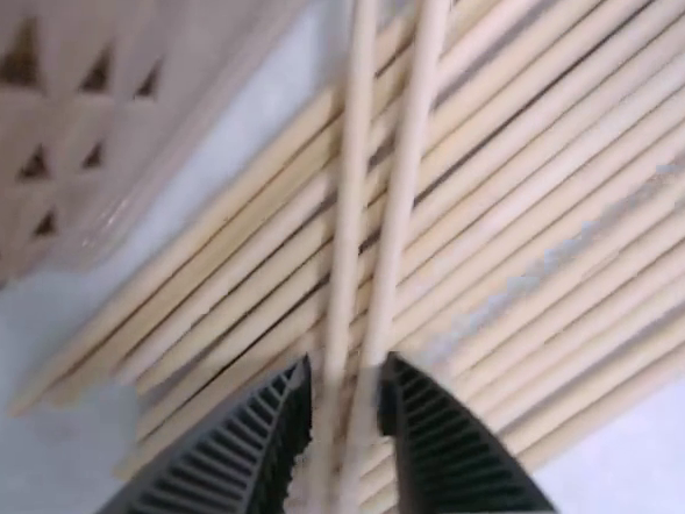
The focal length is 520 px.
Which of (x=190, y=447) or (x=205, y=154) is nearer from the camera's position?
(x=190, y=447)

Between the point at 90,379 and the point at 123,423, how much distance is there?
16mm

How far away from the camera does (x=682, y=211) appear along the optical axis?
0.116 metres

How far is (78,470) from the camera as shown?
0.148 meters

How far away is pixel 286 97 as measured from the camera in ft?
0.371

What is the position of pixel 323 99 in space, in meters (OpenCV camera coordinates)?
(-0.004, -0.033, 0.110)

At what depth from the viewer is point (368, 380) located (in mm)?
131

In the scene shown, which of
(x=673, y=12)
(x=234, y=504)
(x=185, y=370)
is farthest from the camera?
(x=185, y=370)

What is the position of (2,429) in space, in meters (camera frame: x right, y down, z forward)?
(-0.094, 0.048, 0.145)

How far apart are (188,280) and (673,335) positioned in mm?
116

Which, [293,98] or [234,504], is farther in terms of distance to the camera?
[293,98]

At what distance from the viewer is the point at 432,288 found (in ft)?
0.410

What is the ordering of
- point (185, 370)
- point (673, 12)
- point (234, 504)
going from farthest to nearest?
point (185, 370)
point (673, 12)
point (234, 504)

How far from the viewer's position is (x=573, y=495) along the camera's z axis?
140 mm

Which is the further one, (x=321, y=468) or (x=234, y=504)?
(x=321, y=468)

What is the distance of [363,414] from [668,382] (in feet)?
0.246

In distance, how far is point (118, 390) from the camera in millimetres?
139

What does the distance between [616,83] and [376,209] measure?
56 mm

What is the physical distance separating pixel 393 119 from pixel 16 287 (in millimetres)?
102

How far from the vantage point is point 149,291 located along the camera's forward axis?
126mm

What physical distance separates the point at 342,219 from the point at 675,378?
9.0 cm

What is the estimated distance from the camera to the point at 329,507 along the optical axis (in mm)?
145

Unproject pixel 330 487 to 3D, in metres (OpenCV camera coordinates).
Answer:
(-0.003, 0.063, 0.143)
